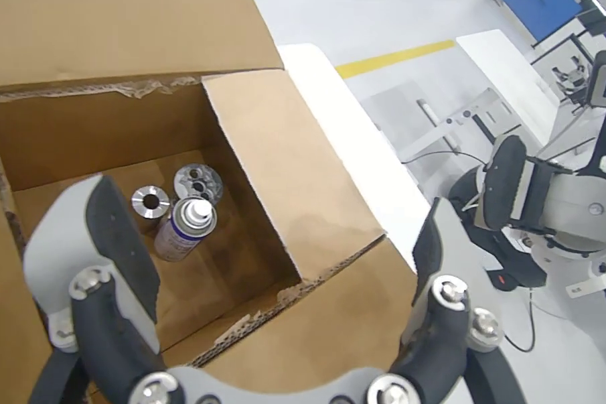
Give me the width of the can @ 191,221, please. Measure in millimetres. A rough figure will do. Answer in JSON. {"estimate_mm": 39}
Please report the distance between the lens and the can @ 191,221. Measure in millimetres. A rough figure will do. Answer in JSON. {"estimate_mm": 306}
